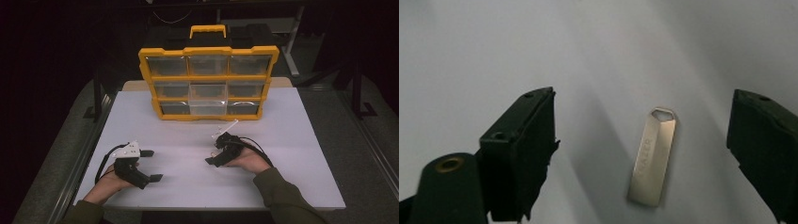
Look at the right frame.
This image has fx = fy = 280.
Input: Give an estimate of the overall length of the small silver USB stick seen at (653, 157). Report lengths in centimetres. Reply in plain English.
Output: Measured end to end, the small silver USB stick seen at (653, 157) is approximately 3.9 cm.
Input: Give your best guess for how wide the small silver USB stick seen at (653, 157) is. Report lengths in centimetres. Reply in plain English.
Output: A gripper closing on the small silver USB stick seen at (653, 157) needs an opening of about 1.3 cm.
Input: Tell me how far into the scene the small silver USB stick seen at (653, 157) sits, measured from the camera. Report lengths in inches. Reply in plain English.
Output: The distance between the lens and the small silver USB stick seen at (653, 157) is 4.4 in.
